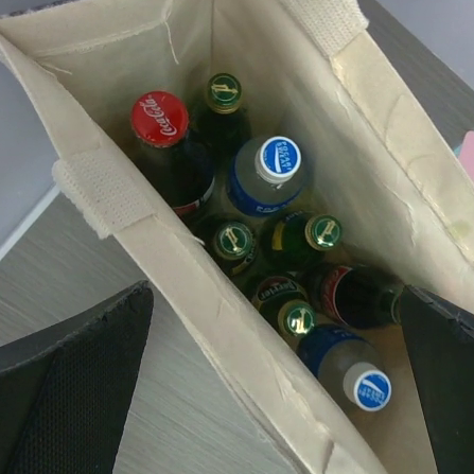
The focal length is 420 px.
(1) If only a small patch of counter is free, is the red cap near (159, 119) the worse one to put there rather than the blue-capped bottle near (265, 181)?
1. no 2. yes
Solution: 1.
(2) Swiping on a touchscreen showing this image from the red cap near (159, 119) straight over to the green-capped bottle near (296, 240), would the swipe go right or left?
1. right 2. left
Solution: 1.
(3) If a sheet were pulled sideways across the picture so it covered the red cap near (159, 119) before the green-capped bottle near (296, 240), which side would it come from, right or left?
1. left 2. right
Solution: 1.
